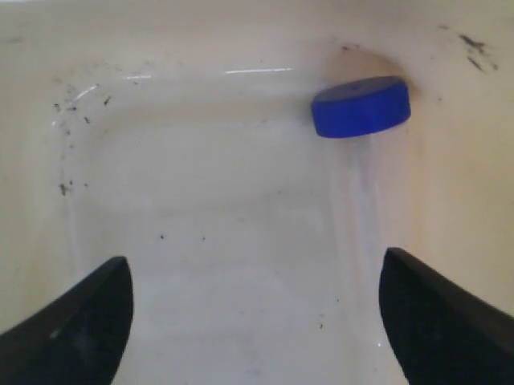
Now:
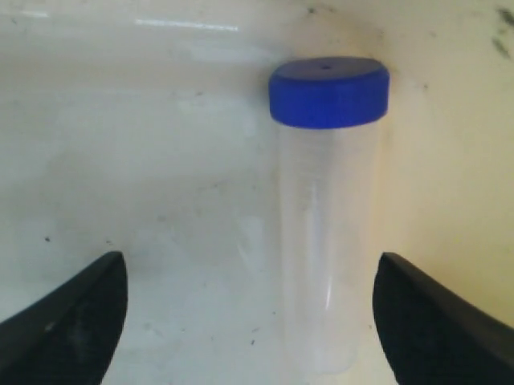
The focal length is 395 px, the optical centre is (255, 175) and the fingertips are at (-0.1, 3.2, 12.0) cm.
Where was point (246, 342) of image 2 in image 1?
[315, 326]
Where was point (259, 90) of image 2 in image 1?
[306, 113]
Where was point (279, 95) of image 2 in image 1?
[319, 115]
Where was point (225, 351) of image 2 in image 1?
[298, 331]
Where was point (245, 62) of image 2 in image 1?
[297, 92]
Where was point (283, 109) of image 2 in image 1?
[324, 125]
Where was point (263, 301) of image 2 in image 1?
[329, 289]
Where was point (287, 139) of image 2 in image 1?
[330, 149]
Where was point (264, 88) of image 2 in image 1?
[309, 111]
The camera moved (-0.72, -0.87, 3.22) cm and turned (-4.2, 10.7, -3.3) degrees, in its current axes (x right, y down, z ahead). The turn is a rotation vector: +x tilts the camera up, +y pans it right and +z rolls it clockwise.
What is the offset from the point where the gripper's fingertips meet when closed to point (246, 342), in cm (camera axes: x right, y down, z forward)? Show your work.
Same point in image 1: (315, 326)
Lens distortion: small
Corrected for the turn = (315, 326) rotated by (4.2, -10.7, 3.3) degrees = (233, 293)
Parallax in y = 293 − 342 = -49 px
Pixels from centre = 293 − 175 = 118 px
Depth = (focal length × move down − pixels from centre × move ahead) ÷ parallax = (395 × (-0.87) − 118 × 3.22) ÷ (-49) = (-343.65 − 379.96) ÷ (-49) = -723.61 ÷ (-49) = 14.8 cm
Right of the camera = (x − centre x) × depth ÷ focal length = (246 − 255) × 14.8 ÷ 395 = -0.3 cm
Down from the camera = (y − centre y) × depth ÷ focal length = (342 − 175) × 14.8 ÷ 395 = 6.3 cm
From the fingertips = (right, down, depth) − fingertips = (-0.3, 6.3, 14.8) − (-0.1, 3.2, 12.0) = (-0.2, 3.1, 2.8) cm
Between the fingers? no
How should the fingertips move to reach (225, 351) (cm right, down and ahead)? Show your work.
Same point in image 1: (298, 331)
Lens distortion: small
Corrected for the turn = (298, 331) rotated by (4.2, -10.7, 3.3) degrees = (216, 298)
Parallax in y = 298 − 351 = -53 px
Pixels from centre = 298 − 175 = 123 px
Depth = (focal length × move down − pixels from centre × move ahead) ÷ parallax = (395 × (-0.87) − 123 × 3.22) ÷ (-53) = (-343.65 − 396.06) ÷ (-53) = -739.71 ÷ (-53) = 14.0 cm
Right of the camera = (x − centre x) × depth ÷ focal length = (225 − 255) × 14.0 ÷ 395 = -1.1 cm
Down from the camera = (y − centre y) × depth ÷ focal length = (351 − 175) × 14.0 ÷ 395 = 6.2 cm
From the fingertips = (right, down, depth) − fingertips = (-1.1, 6.2, 14.0) − (-0.1, 3.2, 12.0) = (-1.0, 3.0, 2.0) cm
Between the fingers? no
